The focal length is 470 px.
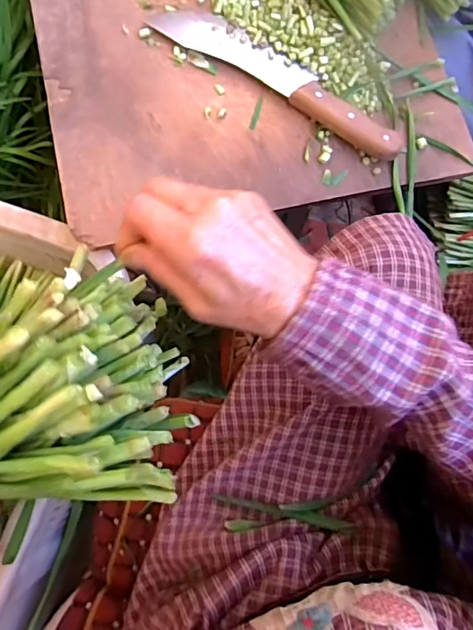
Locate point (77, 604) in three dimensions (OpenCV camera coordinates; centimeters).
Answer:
(-15.9, 29.0, 50.3)

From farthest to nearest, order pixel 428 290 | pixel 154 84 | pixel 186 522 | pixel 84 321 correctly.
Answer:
1. pixel 154 84
2. pixel 186 522
3. pixel 428 290
4. pixel 84 321

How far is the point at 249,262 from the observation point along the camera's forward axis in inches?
9.85

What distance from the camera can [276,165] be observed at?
46.8cm

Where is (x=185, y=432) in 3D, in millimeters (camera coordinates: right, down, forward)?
(-54, 124, 514)

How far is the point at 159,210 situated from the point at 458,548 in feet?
1.239

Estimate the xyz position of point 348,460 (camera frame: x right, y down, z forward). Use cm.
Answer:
(9.3, 12.0, 40.0)

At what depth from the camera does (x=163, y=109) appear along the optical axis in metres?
0.472

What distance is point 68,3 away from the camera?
19.13 inches

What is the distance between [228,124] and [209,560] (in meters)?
0.405

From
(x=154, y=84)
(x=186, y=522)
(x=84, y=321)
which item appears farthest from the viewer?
(x=154, y=84)

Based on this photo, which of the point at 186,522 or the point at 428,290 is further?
the point at 186,522

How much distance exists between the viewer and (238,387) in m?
0.434

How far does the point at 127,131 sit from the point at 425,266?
31.4 cm

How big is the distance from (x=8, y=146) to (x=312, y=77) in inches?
17.24

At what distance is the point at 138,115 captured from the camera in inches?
18.47

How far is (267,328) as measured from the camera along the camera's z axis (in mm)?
262

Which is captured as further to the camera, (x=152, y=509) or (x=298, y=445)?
(x=152, y=509)

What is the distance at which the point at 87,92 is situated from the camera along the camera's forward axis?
472mm

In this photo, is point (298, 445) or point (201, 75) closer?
point (298, 445)

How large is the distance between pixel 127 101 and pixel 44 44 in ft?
0.360

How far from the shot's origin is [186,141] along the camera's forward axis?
469mm

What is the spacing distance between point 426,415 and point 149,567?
0.971ft
